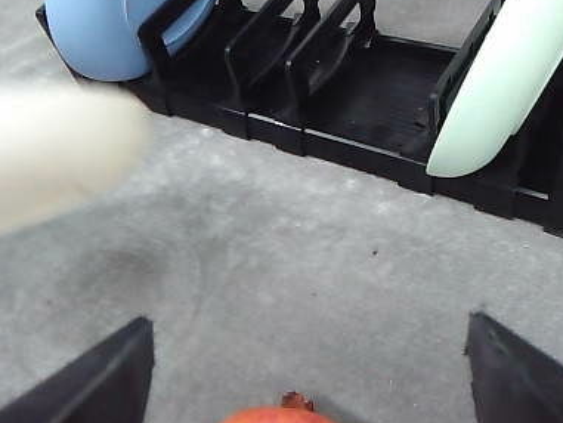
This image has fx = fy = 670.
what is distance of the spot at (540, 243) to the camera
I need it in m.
About 0.359 m
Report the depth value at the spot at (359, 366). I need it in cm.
About 34.4 cm
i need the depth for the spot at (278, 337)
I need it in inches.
About 14.4 in
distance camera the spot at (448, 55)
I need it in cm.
About 45.1 cm
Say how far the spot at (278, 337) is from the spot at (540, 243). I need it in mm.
About 151 mm
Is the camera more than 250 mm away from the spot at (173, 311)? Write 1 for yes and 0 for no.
1
